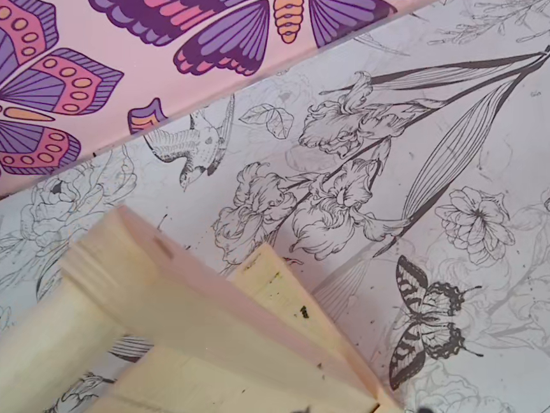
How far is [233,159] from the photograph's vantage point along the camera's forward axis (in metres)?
0.45

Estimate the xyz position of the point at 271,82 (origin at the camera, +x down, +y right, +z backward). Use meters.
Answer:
(-0.129, -0.001, -0.484)

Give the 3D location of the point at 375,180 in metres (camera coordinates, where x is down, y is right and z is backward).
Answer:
(-0.022, 0.091, -0.375)

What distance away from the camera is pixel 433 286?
0.31 meters

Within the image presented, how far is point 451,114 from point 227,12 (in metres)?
0.25

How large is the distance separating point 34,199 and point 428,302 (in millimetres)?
448

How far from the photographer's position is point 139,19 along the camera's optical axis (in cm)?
45.5

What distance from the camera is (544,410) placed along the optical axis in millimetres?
250

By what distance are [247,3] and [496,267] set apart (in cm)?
34.5

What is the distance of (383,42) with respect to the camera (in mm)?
444

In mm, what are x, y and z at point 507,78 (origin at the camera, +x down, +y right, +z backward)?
(-112, 217, -363)

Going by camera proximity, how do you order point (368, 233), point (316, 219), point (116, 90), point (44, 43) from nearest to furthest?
point (368, 233), point (316, 219), point (44, 43), point (116, 90)

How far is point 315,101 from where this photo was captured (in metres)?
0.45

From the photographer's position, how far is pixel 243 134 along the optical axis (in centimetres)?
46.3

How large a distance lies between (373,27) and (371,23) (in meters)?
0.01

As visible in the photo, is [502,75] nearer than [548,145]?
No

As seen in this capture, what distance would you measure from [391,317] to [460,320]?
0.05 meters

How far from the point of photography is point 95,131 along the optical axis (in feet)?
1.80

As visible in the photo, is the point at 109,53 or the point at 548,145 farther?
the point at 109,53

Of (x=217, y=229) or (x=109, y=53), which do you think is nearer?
(x=217, y=229)

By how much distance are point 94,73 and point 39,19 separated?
6.6 cm

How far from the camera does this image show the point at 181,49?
48.7 centimetres

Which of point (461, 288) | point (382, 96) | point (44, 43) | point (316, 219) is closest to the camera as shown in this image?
point (461, 288)
